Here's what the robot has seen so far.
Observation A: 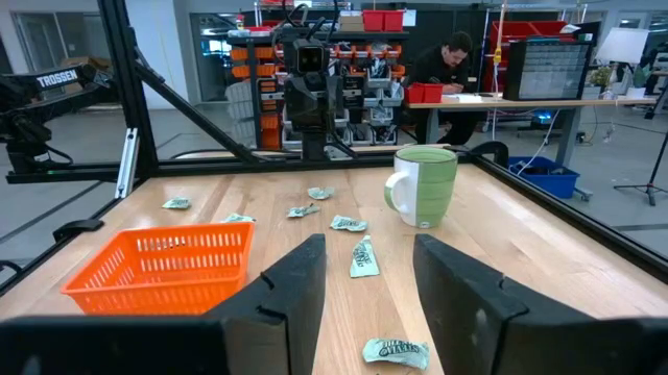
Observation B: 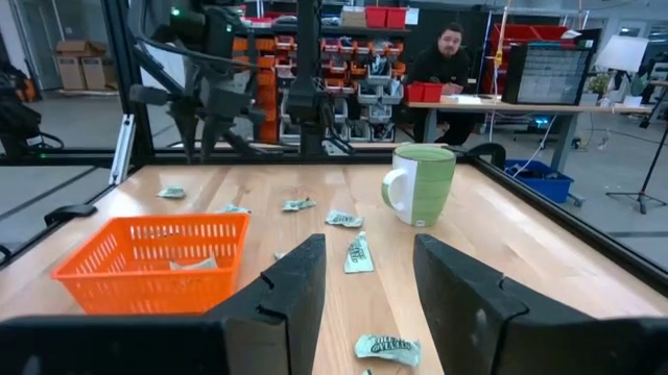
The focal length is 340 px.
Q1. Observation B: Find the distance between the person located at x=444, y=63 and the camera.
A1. Estimated at 7.7 ft.

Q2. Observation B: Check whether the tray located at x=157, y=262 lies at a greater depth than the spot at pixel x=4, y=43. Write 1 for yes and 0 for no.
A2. 0

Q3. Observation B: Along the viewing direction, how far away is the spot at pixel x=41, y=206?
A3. Estimated at 7.8 ft.

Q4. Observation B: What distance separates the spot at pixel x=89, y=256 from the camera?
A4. About 1.0 ft from the camera.

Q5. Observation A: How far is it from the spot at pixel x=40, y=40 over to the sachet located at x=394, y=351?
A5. Around 20.5 ft.

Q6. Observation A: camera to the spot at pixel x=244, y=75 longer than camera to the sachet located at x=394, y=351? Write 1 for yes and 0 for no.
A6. 1

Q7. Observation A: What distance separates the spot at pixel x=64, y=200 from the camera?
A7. I'd estimate 8.9 ft.

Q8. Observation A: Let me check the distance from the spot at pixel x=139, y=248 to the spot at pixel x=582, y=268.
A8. Approximately 1.7 ft.

